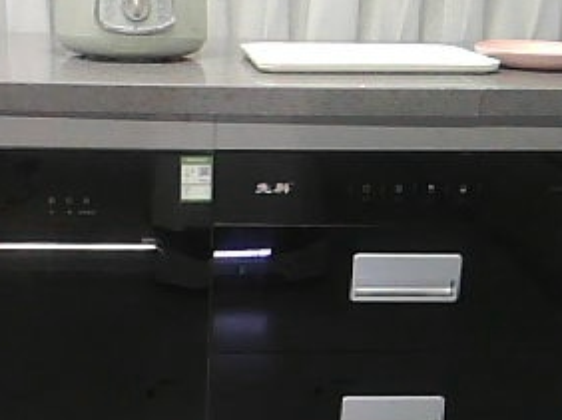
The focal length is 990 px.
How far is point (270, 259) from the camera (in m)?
1.456
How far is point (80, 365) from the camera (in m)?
1.498
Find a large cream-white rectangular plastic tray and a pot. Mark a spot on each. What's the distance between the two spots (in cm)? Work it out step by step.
Large cream-white rectangular plastic tray: at (272, 56), depth ≈ 154.6 cm
Pot: at (118, 10), depth ≈ 147.8 cm
Gap in the image plane ≈ 23.8 cm
Depth gap = 154.6 - 147.8 = 6.8 cm
Distance = sqrt(gap in the image plane^2 + depth gap^2) = sqrt(23.8^2 + 6.8^2) = 24.8 cm
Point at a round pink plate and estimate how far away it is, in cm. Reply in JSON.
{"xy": [521, 54], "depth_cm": 152.7}
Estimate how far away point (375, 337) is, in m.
1.515
